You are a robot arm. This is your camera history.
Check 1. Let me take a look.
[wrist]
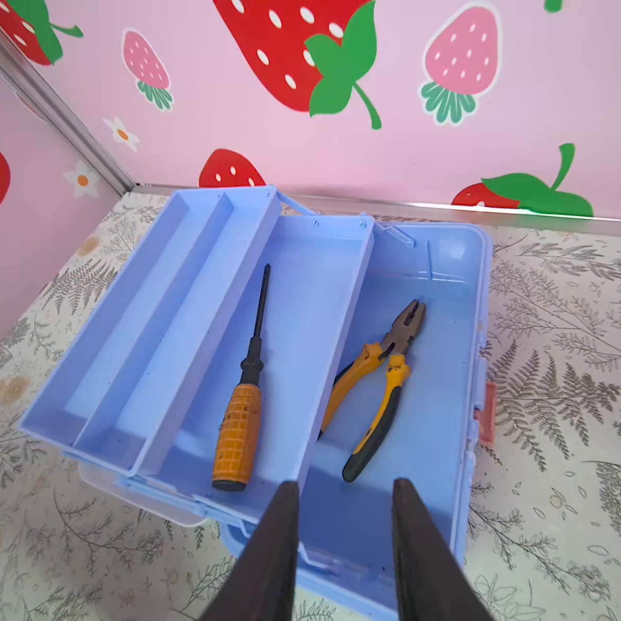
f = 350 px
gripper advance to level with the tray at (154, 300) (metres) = 0.213
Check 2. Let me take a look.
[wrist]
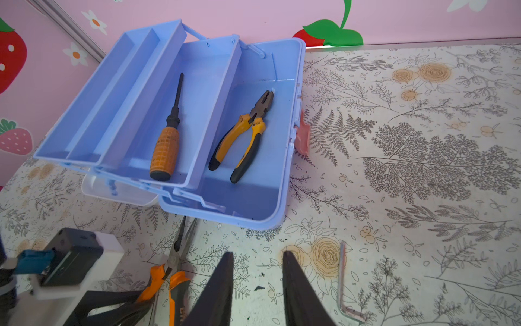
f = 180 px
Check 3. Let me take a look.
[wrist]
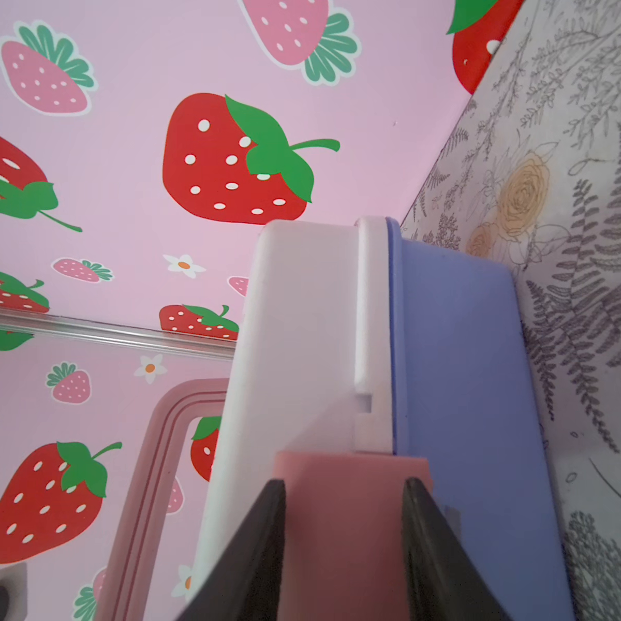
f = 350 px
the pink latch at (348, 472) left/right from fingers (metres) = right: 0.002
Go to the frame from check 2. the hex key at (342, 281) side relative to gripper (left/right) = right
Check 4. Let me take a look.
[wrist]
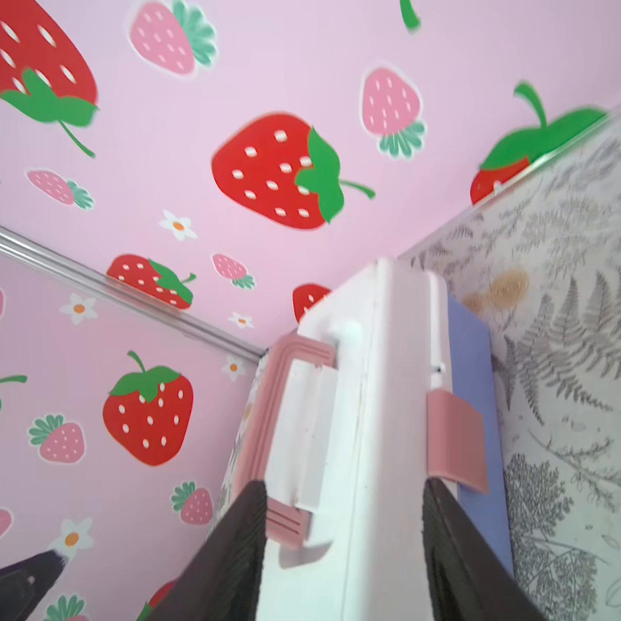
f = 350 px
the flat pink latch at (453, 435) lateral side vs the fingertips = right
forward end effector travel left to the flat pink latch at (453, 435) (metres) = 0.092
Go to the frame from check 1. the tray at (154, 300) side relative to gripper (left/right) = left
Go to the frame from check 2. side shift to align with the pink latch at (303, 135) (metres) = right: 0.072
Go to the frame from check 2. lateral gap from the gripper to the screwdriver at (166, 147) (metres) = left: 0.104
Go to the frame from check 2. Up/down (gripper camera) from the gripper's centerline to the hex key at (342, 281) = down
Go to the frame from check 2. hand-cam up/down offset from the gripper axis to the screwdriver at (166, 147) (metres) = up: 0.002
